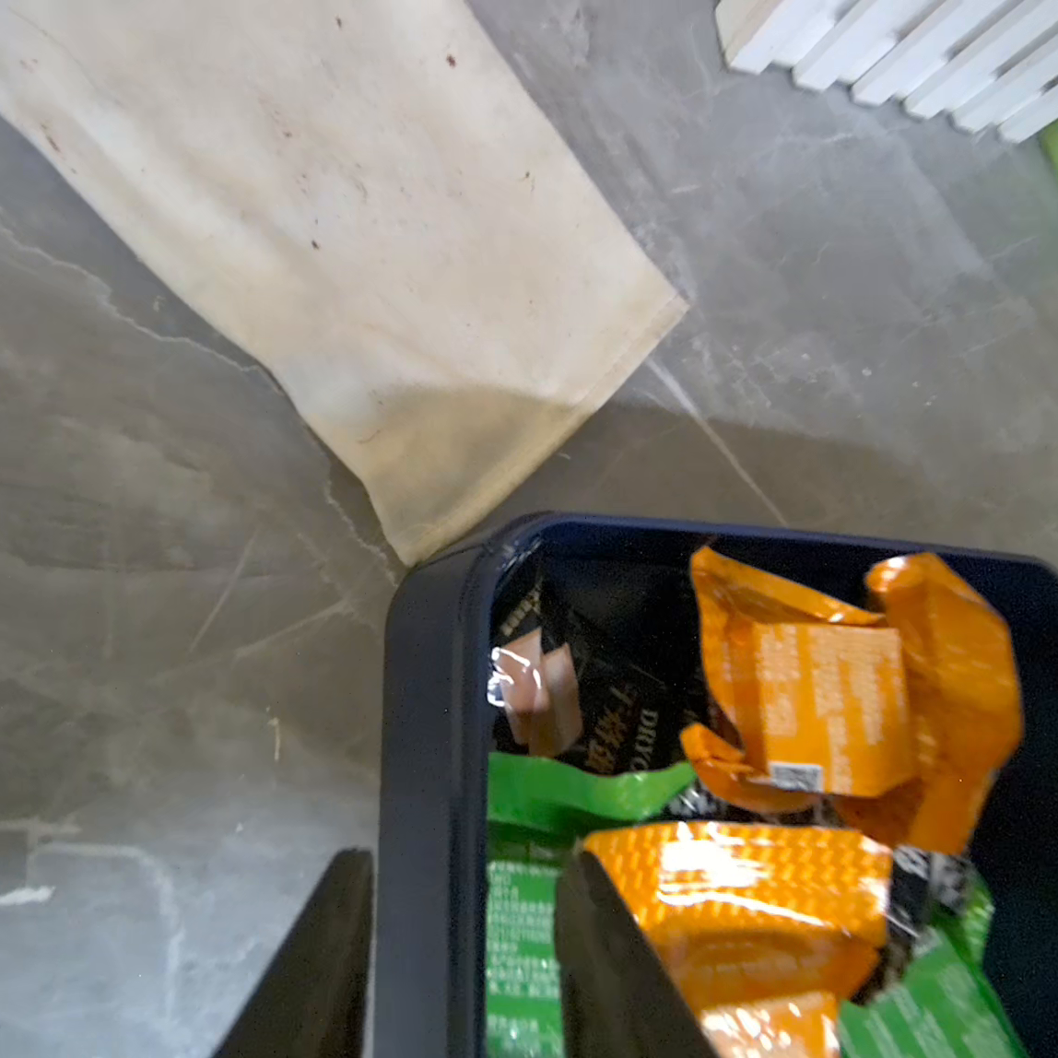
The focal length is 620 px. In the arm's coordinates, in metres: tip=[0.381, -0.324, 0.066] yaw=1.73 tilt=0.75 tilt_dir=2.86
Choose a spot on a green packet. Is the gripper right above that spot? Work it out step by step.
Green packet: pixel (933, 1046)
Where the gripper would land: (444, 876)
Gap right in the picture ≈ 0.125 m
Gap up in the picture ≈ -0.053 m
Picture right, in the arm's axes = (cos(yaw), sin(yaw)) = (cos(1.73), sin(1.73)) = (-0.159, 0.987)
Picture up, in the arm's axes = (-sin(yaw), cos(yaw)) = (-0.987, -0.159)
Move = gap right × picture right + gap up × picture up = 0.125 × (-0.159, 0.987) + (-0.053) × (-0.987, -0.159) = (0.032, 0.132) m
Goal = tip + move = (0.381, -0.324) + (0.032, 0.132) = (0.413, -0.192) m
Distance to move = √(0.032² + 0.132²) = 0.136 m
Lined up (within 0.02 m)? 0.136 ≥ 0.02, so no
